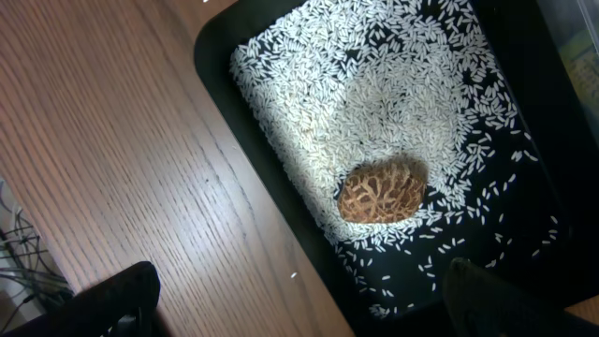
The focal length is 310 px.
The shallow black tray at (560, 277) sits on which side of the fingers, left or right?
right
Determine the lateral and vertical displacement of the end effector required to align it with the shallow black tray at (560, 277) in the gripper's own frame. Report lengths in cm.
19.2 centimeters right / 9.8 centimeters down
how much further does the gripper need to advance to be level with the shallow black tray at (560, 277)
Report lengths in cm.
9.5 centimeters
